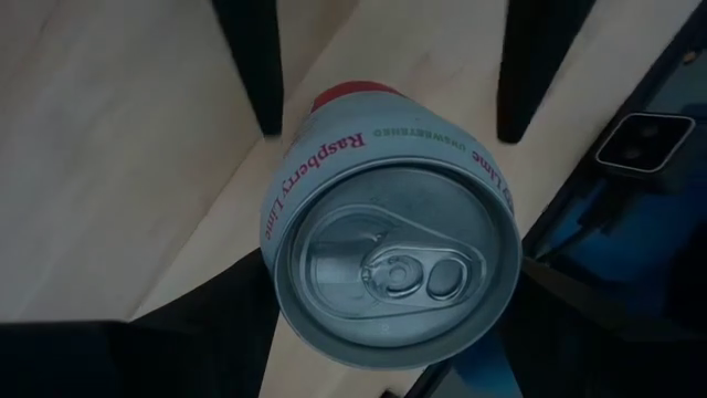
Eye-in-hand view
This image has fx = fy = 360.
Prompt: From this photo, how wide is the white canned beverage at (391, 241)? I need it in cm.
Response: 6.5 centimeters

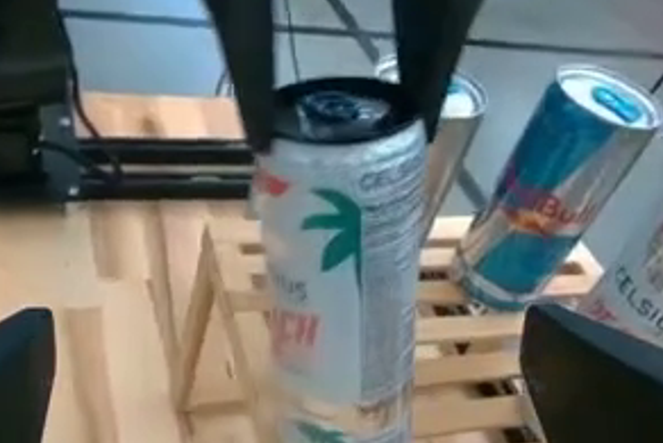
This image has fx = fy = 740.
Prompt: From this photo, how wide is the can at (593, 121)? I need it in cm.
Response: 4.9 centimeters

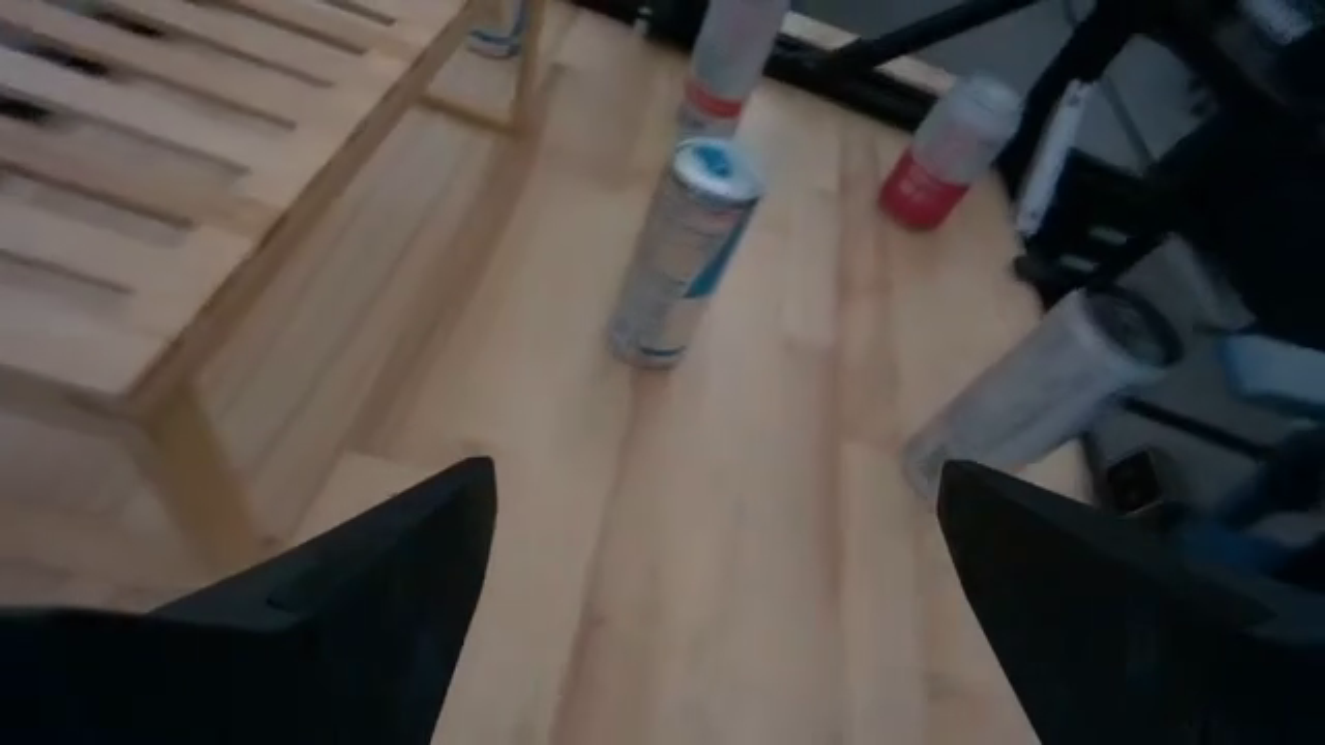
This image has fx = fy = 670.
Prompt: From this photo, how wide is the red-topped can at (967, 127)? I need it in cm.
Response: 6.3 centimeters

